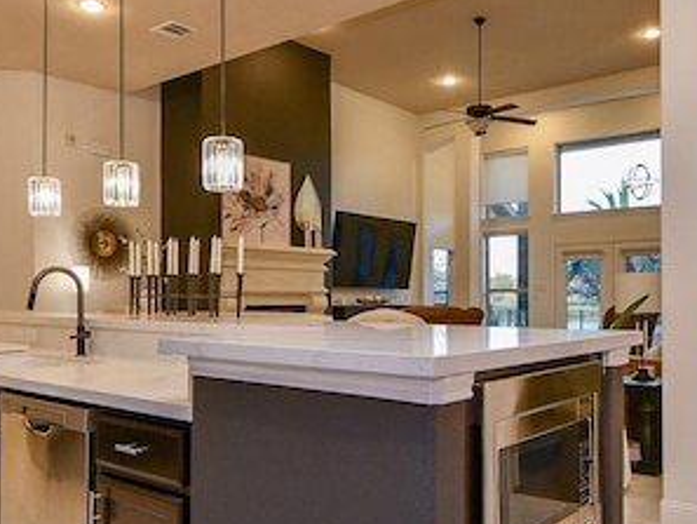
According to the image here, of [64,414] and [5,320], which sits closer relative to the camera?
[64,414]

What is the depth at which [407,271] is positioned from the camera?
8.97m

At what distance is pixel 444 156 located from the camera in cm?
983

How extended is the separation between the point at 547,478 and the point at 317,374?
2.20 feet

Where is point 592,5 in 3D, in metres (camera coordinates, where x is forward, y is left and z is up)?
(6.17, -2.06, 2.15)

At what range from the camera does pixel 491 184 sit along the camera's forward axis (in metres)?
9.43

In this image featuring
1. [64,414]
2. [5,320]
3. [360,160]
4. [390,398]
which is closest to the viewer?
[390,398]

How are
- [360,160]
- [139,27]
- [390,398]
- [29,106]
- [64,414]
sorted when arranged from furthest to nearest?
[360,160]
[29,106]
[139,27]
[64,414]
[390,398]

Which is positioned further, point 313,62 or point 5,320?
point 313,62

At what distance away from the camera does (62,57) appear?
598 centimetres

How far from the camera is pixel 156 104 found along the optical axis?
717 centimetres

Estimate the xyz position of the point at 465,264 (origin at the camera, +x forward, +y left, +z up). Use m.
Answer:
(9.39, -1.54, -0.06)

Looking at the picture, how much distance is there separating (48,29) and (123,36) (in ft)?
1.80

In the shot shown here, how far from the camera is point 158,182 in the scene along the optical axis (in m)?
7.07

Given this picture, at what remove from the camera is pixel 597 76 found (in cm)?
827

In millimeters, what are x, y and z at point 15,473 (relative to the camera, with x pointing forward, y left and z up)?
(2210, 1091, -693)

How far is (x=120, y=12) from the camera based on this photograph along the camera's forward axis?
5031mm

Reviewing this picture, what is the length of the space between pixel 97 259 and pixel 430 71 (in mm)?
4130

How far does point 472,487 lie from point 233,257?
205 inches

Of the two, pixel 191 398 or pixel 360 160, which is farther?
pixel 360 160

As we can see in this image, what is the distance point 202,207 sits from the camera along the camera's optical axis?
21.2 feet

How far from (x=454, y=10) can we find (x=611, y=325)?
3025 mm

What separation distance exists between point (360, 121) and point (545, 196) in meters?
2.45
